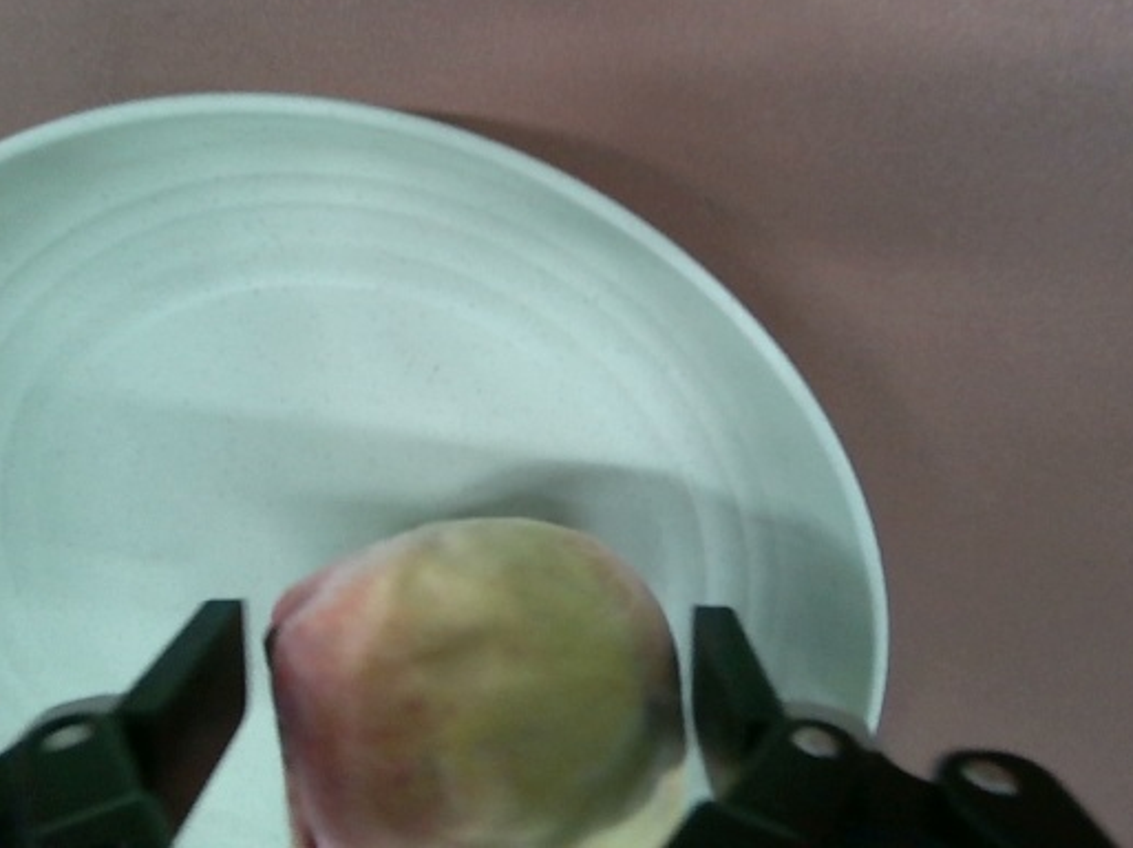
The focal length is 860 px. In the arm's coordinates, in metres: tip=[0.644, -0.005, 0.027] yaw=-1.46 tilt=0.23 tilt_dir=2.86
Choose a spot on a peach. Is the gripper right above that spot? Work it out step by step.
Peach: pixel (478, 683)
Where the gripper would land: (477, 632)
Error right in the picture ≈ 0.004 m
Error up in the picture ≈ 0.012 m (measured parallel to the ground, though from here the point appears below the landing spot)
Picture right, in the arm's axes = (cos(yaw), sin(yaw)) = (cos(-1.46), sin(-1.46)) = (0.111, -0.994)
Picture up, in the arm's axes = (-sin(yaw), cos(yaw)) = (0.994, 0.111)
Move = error right × picture right + error up × picture up = 0.004 × (0.111, -0.994) + 0.012 × (0.994, 0.111) = (0.012, -0.003) m
Goal = tip + move = (0.644, -0.005) + (0.012, -0.003) = (0.656, -0.008) m
Length of the move = √(0.012² + (-0.003)²) = 0.012 m
Lined up (within 0.02 m)? 0.012 < 0.02, so yes
